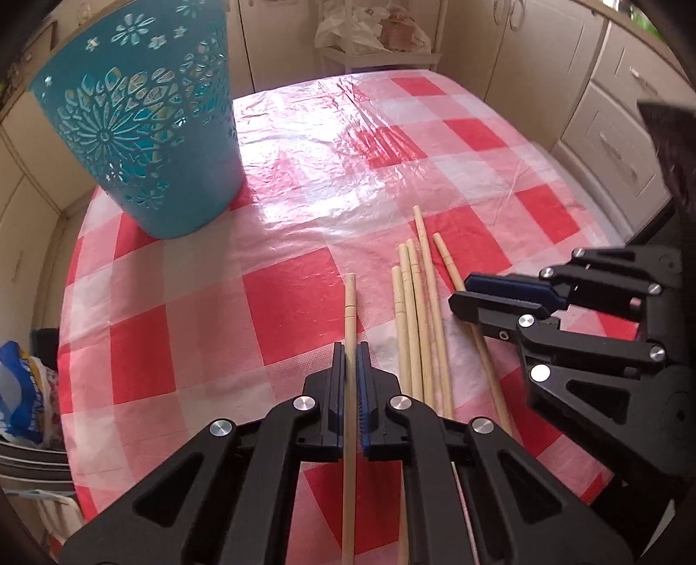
Weighing the red-and-white checked table near x=305, y=196 against the teal perforated basket near x=144, y=131 for camera distance, the nearer is the teal perforated basket.
Point x=225, y=72 and the teal perforated basket near x=144, y=131 are 6.1 centimeters apart.
The range from the camera to point x=151, y=445 is 9.8 centimeters.
The depth of point x=395, y=268 is 15.1 centimeters.
Of point x=173, y=304 and point x=157, y=238, the one with the larger depth is point x=157, y=238.
